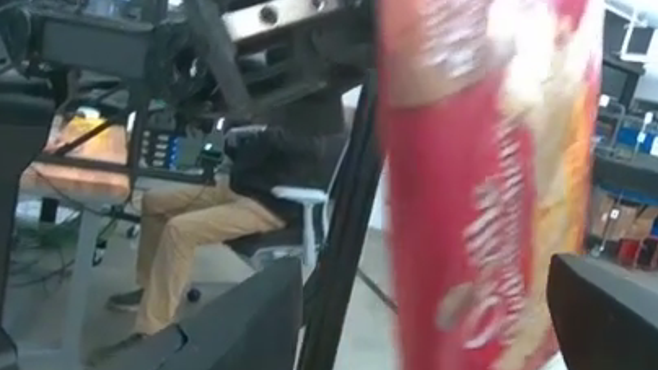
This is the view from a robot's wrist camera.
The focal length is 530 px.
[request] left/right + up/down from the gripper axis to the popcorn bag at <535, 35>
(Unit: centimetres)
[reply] 2.6 centimetres right, then 4.6 centimetres up
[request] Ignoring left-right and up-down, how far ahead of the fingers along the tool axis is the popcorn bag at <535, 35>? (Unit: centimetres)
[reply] 3.4 centimetres
